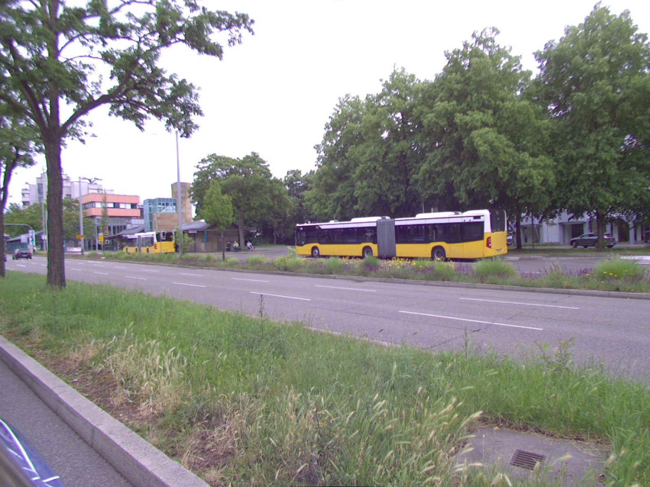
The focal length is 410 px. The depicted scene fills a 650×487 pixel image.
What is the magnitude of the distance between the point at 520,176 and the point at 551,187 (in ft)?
9.81

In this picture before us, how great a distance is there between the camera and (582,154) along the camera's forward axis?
82.4 feet

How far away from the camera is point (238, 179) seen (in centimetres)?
4929

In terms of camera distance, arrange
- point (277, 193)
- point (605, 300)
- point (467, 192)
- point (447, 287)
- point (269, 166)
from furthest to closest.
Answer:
point (277, 193), point (269, 166), point (467, 192), point (447, 287), point (605, 300)

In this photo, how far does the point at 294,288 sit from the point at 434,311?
6880 mm

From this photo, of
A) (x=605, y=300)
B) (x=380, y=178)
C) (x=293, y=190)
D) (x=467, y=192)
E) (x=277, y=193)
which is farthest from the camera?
(x=293, y=190)

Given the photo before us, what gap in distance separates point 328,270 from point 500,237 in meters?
10.9

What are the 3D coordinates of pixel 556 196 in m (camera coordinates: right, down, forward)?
(15.21, -3.03, 26.08)

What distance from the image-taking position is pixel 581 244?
1645 inches

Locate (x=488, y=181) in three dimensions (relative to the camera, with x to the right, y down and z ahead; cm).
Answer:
(1041, -383, 2533)

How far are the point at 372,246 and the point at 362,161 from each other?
680 cm

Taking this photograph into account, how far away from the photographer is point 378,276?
17451 mm

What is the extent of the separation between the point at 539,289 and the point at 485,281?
1945 millimetres

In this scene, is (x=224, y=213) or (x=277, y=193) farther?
(x=277, y=193)

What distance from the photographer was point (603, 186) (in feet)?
82.8

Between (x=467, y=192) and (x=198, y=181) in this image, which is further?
(x=198, y=181)

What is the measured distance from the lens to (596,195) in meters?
24.7

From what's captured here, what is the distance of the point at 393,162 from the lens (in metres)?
31.0

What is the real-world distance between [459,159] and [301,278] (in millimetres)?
14904

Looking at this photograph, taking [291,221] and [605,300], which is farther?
[291,221]

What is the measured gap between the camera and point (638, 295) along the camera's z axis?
10692mm

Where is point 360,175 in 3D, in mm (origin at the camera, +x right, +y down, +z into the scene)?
(2861, -5331, 32339)

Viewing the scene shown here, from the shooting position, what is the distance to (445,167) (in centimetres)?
2714
